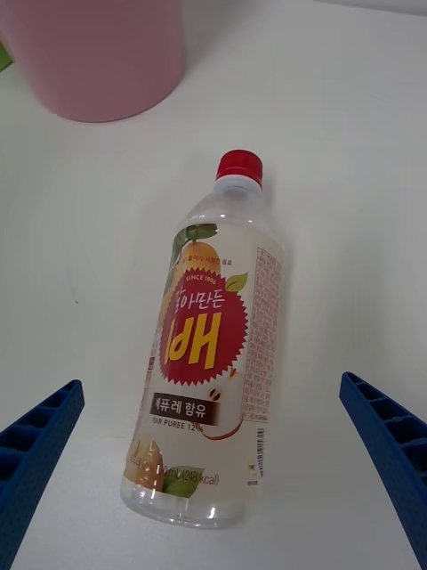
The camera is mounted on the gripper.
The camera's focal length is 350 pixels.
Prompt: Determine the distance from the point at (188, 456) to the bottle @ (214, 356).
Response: Roughly 4.4 centimetres

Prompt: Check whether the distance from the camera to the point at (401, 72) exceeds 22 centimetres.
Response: Yes

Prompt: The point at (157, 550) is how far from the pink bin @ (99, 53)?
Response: Roughly 32.1 centimetres

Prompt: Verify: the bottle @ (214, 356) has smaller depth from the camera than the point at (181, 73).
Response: Yes

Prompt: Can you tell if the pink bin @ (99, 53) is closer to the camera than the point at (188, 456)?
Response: No

